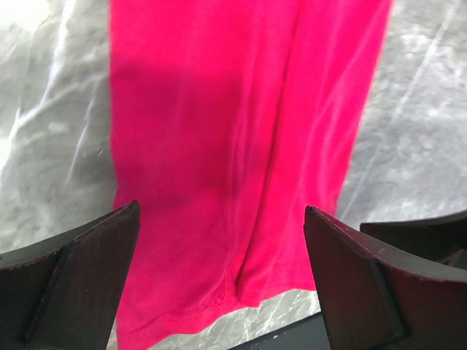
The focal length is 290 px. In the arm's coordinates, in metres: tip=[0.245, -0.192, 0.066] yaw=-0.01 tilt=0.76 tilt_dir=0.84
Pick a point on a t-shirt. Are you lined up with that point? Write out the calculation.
T-shirt: pixel (238, 96)
Going straight down, the gripper lands at: (184, 182)
Gap right in the picture ≈ 0.037 m
Gap up in the picture ≈ 0.053 m
Picture right, in the arm's axes = (cos(yaw), sin(yaw)) = (cos(-0.01), sin(-0.01)) = (1.000, -0.010)
Picture up, in the arm's axes = (-sin(yaw), cos(yaw)) = (0.010, 1.000)
Move = gap right × picture right + gap up × picture up = 0.037 × (1.000, -0.010) + 0.053 × (0.010, 1.000) = (0.038, 0.053) m
New position = tip + move = (0.245, -0.192) + (0.038, 0.053) = (0.283, -0.139) m
Length of the move = √(0.038² + 0.053²) = 0.065 m
Lined up (within 0.02 m)? 0.065 ≥ 0.02, so no
